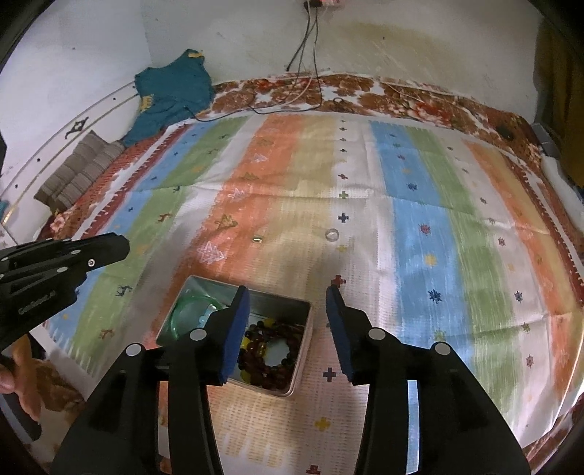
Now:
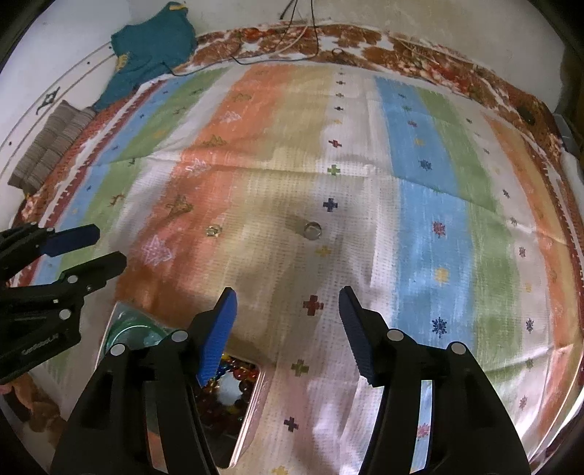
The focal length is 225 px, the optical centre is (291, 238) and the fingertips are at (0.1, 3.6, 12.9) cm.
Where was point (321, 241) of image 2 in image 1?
[339, 242]
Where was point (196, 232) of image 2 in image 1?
[243, 240]
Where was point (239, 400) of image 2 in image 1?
[286, 358]
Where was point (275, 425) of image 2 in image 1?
[315, 379]
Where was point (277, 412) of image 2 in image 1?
[318, 365]
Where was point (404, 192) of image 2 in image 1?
[396, 205]
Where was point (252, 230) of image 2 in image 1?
[288, 237]
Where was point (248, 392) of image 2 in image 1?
[293, 351]
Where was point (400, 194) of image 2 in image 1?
[393, 207]
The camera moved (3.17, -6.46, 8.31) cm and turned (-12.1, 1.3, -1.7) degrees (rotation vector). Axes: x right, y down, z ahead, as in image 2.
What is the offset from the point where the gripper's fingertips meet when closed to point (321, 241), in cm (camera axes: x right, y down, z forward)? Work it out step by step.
Match in image 1: (339, 242)
Lens distortion: small
Without the rotation = (339, 242) rotated by (12.1, -1.3, 1.7) degrees = (335, 195)
Parallax in y = 195 - 241 = -46 px
Pixels from centre = 195 - 238 = -43 px
Depth = (focal length * move down - pixels from centre * move ahead) / parallax = (225 * (-6.46) - (-43) * 8.31) / (-46) = (-1453.5 - (-357.33)) / (-46) = -1096.17 / (-46) = 23.8 cm
Right of the camera = (x - centre x) * depth / focal length = (321 - 291) * 23.8 / 225 = 3.2 cm
Down from the camera = (y - centre y) * depth / focal length = (241 - 238) * 23.8 / 225 = 0.3 cm
From the fingertips = (right, down, depth) - fingertips = (3.2, 0.3, 23.8) - (0.1, 3.6, 12.9) = (3.1, -3.3, 10.9) cm
Would the fingertips close on that exact spot? no
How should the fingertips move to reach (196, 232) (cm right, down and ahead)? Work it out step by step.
Match in image 1: (243, 240)
Lens distortion: small
Without the rotation = (243, 240) rotated by (12.1, -1.3, 1.7) degrees = (237, 190)
Parallax in y = 190 - 232 = -42 px
Pixels from centre = 190 - 238 = -48 px
Depth = (focal length * move down - pixels from centre * move ahead) / parallax = (225 * (-6.46) - (-48) * 8.31) / (-42) = (-1453.5 - (-398.88)) / (-42) = -1054.62 / (-42) = 25.1 cm
Right of the camera ~ -11.3 cm
Down from the camera ~ -0.7 cm
From the fingertips = (right, down, depth) - fingertips = (-11.3, -0.7, 25.1) - (0.1, 3.6, 12.9) = (-11.4, -4.3, 12.2) cm
Would the fingertips close on that exact spot? no
